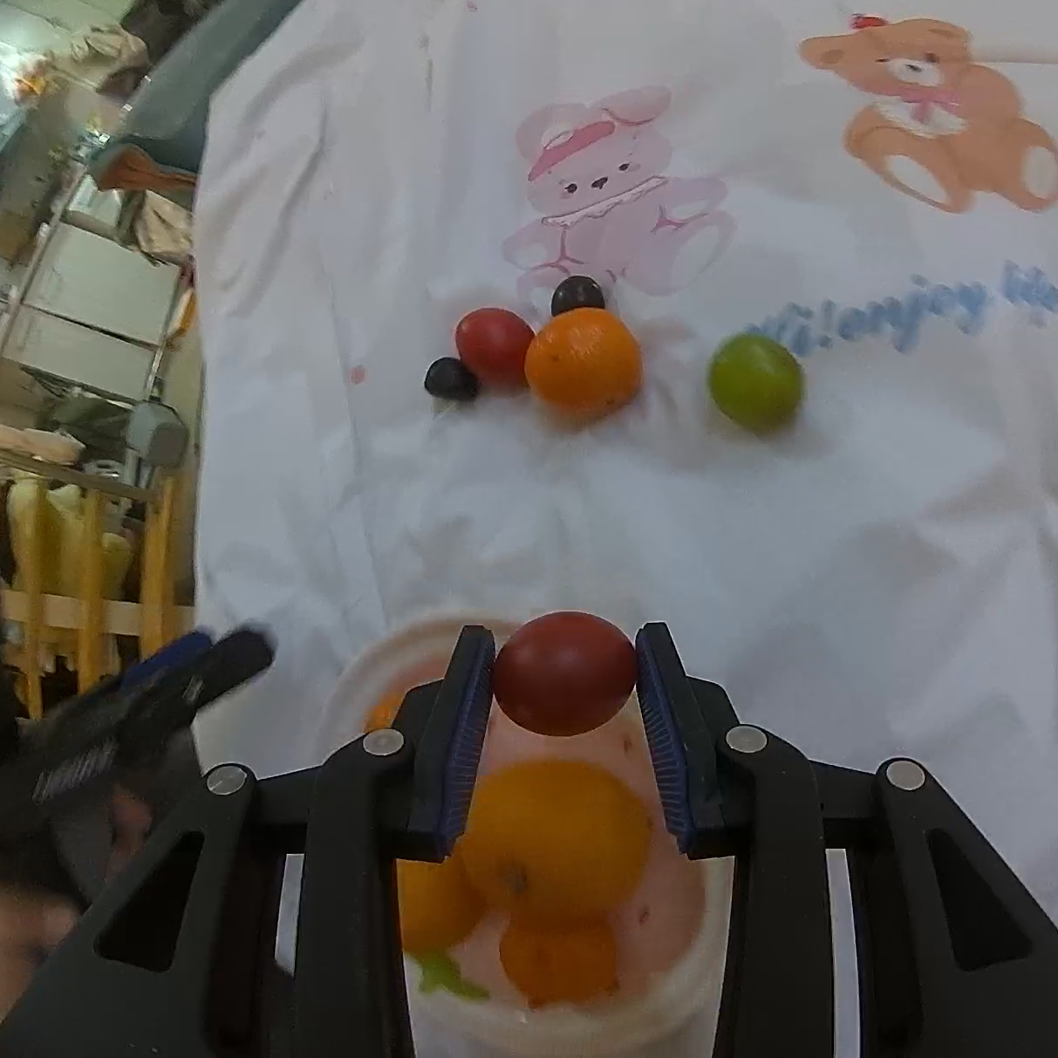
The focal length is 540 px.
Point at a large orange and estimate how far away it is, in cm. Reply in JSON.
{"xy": [583, 366], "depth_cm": 18.7}
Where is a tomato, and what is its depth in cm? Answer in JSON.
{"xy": [564, 673], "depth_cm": 11.2}
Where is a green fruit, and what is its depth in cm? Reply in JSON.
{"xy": [753, 374], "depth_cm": 15.9}
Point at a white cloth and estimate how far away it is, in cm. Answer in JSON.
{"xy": [1005, 559], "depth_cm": 12.4}
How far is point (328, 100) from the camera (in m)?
0.360
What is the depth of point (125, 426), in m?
1.661
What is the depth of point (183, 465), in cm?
147.5
